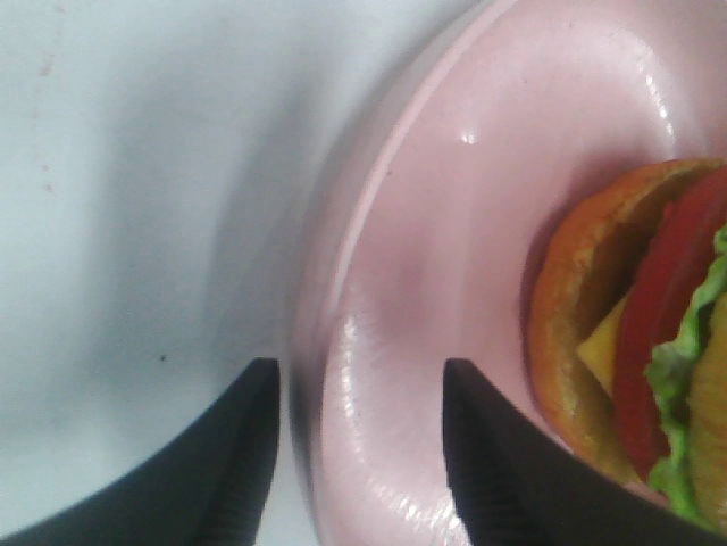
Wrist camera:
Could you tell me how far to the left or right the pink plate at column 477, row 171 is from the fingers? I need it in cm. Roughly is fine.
Measured left/right from the fingertips, the pink plate at column 477, row 171 sits 3 centimetres right.
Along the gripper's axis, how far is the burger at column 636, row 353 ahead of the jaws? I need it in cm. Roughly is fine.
The approach depth from the fingertips to the burger at column 636, row 353 is about 2 centimetres.
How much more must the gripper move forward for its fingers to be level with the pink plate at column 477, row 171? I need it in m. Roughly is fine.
The gripper's remaining advance to be level with the pink plate at column 477, row 171 is 0.06 metres.
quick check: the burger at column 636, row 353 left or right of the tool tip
With respect to the fingers, the burger at column 636, row 353 is located on the right.
